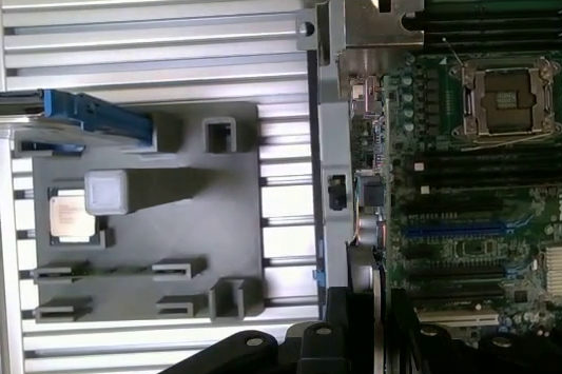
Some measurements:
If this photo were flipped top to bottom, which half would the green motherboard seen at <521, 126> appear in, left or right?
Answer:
right
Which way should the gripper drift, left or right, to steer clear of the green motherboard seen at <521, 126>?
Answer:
left
